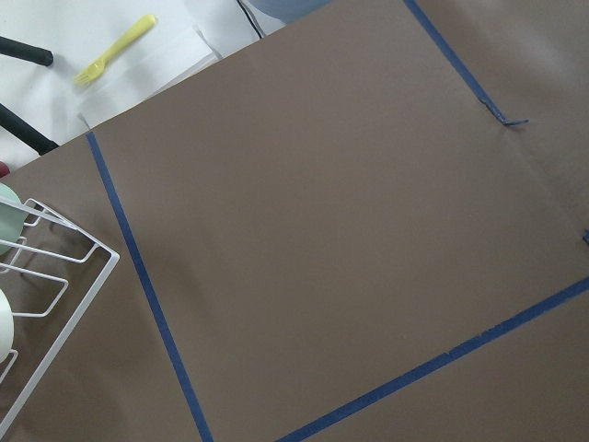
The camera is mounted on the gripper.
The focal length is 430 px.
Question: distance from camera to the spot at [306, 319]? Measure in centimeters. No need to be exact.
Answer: 41

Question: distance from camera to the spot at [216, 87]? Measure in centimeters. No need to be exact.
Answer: 49

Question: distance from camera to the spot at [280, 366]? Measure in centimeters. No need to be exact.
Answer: 40

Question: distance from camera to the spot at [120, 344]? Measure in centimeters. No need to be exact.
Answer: 43

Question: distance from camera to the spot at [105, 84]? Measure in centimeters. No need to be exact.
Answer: 64

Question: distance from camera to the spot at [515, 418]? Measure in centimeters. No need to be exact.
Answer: 36

